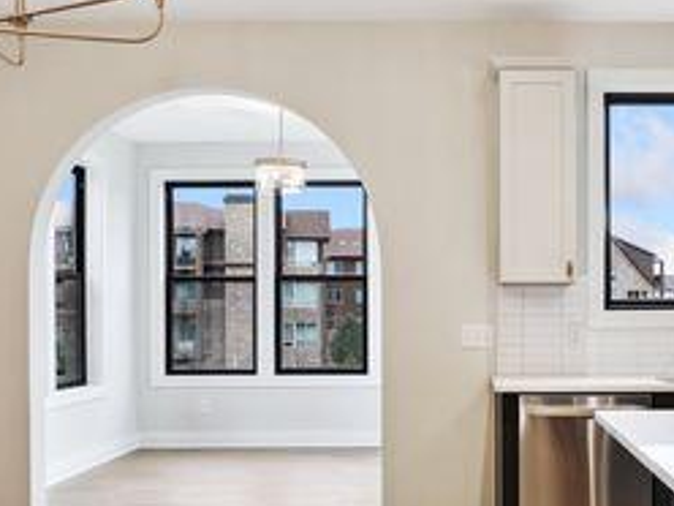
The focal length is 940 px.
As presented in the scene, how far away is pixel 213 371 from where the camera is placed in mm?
8229

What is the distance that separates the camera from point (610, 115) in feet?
15.2

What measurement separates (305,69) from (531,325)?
1.65 m

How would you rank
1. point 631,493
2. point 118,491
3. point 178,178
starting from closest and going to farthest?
point 631,493 → point 118,491 → point 178,178

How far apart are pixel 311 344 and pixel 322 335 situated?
0.12 meters

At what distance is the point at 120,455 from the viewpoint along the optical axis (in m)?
7.74

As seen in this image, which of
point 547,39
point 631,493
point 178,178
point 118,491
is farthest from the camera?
point 178,178

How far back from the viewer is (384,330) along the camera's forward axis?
14.9 feet

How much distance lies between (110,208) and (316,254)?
5.57 feet

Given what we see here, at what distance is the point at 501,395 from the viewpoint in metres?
4.01

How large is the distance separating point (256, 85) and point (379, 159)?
2.28 ft

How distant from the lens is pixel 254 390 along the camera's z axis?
26.5 ft

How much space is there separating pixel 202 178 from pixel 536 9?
14.5 ft

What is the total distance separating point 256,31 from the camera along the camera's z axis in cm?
475

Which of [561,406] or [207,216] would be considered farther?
[207,216]

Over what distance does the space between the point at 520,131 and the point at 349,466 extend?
346 cm

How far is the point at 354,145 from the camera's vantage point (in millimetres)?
4628

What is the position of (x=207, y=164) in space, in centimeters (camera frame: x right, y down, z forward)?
(-105, -72, 823)

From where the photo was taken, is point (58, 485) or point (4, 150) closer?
point (4, 150)

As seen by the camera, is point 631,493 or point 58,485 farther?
point 58,485

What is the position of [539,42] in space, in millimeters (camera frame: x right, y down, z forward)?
(992, -1016, 4567)

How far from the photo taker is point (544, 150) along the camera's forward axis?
4321 millimetres

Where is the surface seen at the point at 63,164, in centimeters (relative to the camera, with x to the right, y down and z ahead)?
(-131, -42, 487)
